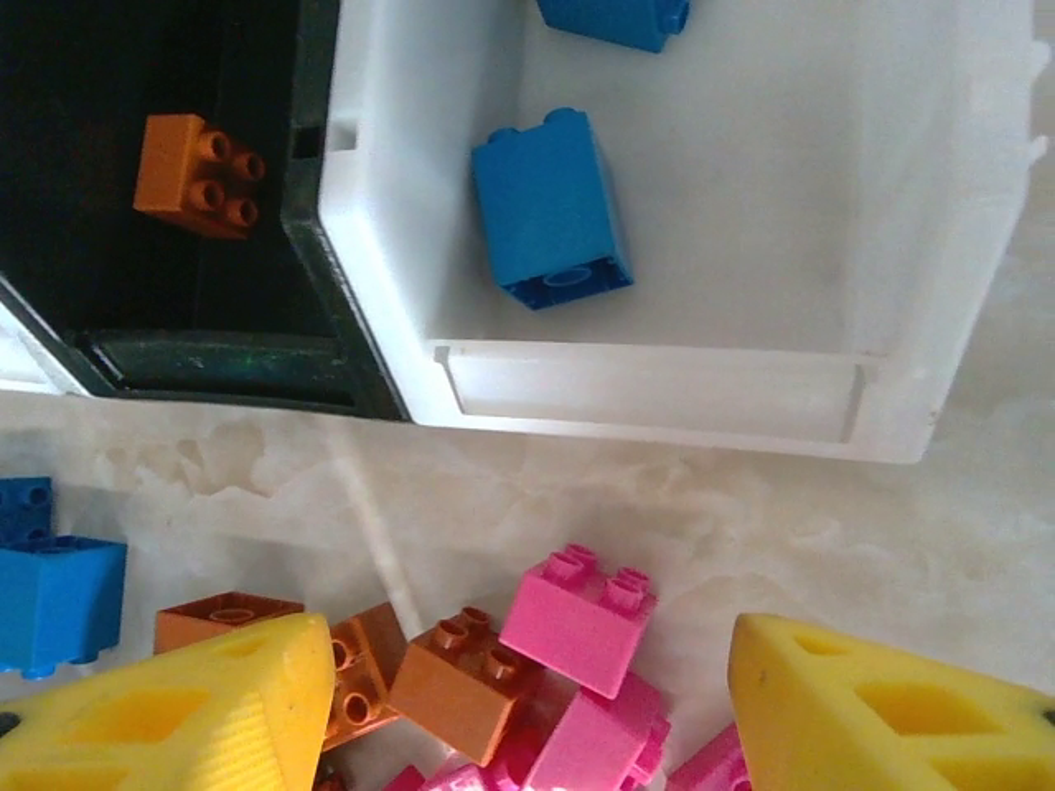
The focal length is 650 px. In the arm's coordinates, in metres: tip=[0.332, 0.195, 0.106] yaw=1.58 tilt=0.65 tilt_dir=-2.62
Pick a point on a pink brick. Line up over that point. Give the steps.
Pink brick: pixel (577, 618)
Going straight down, the gripper lands at: (639, 567)
Error right in the picture ~ -0.011 m
Error up in the picture ~ -0.010 m
Picture right, in the arm's axes = (cos(yaw), sin(yaw)) = (cos(1.58), sin(1.58)) = (-0.009, 1.000)
Picture up, in the arm's axes = (-sin(yaw), cos(yaw)) = (-1.000, -0.009)
Move = error right * picture right + error up * picture up = -0.011 * (-0.009, 1.000) + (-0.010) * (-1.000, -0.009) = (0.010, -0.011) m
New position = tip + move = (0.332, 0.195) + (0.010, -0.011) = (0.342, 0.184) m
Distance to move = sqrt(0.010**2 + (-0.011)**2) = 0.015 m
Lined up already (within 0.02 m)? 0.015 < 0.02, so yes
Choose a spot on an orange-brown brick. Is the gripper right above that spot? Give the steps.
Orange-brown brick: pixel (464, 684)
Going straight down, the gripper lands at: (639, 567)
Error right in the picture ~ -0.041 m
Error up in the picture ~ -0.029 m
Picture right, in the arm's axes = (cos(yaw), sin(yaw)) = (cos(1.58), sin(1.58)) = (-0.009, 1.000)
Picture up, in the arm's axes = (-sin(yaw), cos(yaw)) = (-1.000, -0.009)
Move = error right * picture right + error up * picture up = -0.041 * (-0.009, 1.000) + (-0.029) * (-1.000, -0.009) = (0.029, -0.041) m
New position = tip + move = (0.332, 0.195) + (0.029, -0.041) = (0.361, 0.154) m
Distance to move = sqrt(0.029**2 + (-0.041)**2) = 0.050 m
Lined up (within 0.02 m)? 0.050 >= 0.02, so no
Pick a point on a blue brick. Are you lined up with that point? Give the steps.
Blue brick: pixel (551, 226)
Going straight down, the gripper lands at: (639, 567)
Error right in the picture ~ -0.015 m
Error up in the picture ~ 0.086 m
Picture right, in the arm's axes = (cos(yaw), sin(yaw)) = (cos(1.58), sin(1.58)) = (-0.009, 1.000)
Picture up, in the arm's axes = (-sin(yaw), cos(yaw)) = (-1.000, -0.009)
Move = error right * picture right + error up * picture up = -0.015 * (-0.009, 1.000) + 0.086 * (-1.000, -0.009) = (-0.086, -0.016) m
New position = tip + move = (0.332, 0.195) + (-0.086, -0.016) = (0.246, 0.179) m
Distance to move = sqrt((-0.086)**2 + (-0.016)**2) = 0.087 m
Lined up (within 0.02 m)? 0.087 >= 0.02, so no
